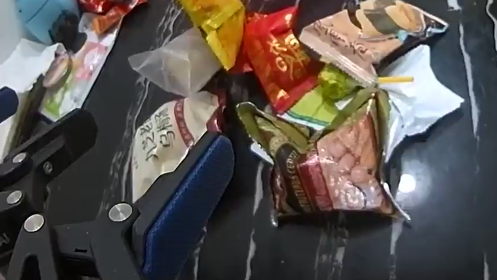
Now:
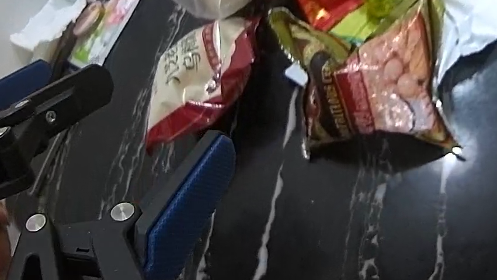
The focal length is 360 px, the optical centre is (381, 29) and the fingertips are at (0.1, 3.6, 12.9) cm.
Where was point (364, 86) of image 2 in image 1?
[323, 176]
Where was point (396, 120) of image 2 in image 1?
[350, 201]
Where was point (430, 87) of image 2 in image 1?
[378, 174]
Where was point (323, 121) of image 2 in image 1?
[289, 201]
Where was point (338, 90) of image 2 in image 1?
[301, 179]
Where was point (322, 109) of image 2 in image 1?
[287, 192]
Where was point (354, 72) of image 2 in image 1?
[314, 165]
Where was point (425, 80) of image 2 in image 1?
[374, 169]
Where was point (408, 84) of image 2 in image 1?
[359, 173]
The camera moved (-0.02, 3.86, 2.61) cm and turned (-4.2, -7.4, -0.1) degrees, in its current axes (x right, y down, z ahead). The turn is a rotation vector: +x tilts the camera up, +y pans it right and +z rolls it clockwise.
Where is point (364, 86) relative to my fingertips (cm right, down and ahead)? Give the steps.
In image 1: (323, 176)
Lens distortion: too large to triangulate
Depth by eye ≈ 15.6 cm
Right of the camera = (x - centre x) × depth / focal length = (364 - 381) × 15.6 / 360 = -0.7 cm
Down from the camera = (y - centre y) × depth / focal length = (86 - 29) × 15.6 / 360 = 2.5 cm
Offset = (right, down, depth) - fingertips = (-0.7, 2.5, 15.6) - (0.1, 3.6, 12.9) = (-0.8, -1.1, 2.7) cm
Between the fingers? no
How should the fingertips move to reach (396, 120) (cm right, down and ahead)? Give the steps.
In image 1: (350, 201)
Lens distortion: too large to triangulate
Depth by eye ≈ 15.9 cm
Right of the camera = (x - centre x) × depth / focal length = (396 - 381) × 15.9 / 360 = 0.7 cm
Down from the camera = (y - centre y) × depth / focal length = (120 - 29) × 15.9 / 360 = 4.0 cm
Offset = (right, down, depth) - fingertips = (0.7, 4.0, 15.9) - (0.1, 3.6, 12.9) = (0.6, 0.4, 3.0) cm
Between the fingers? no
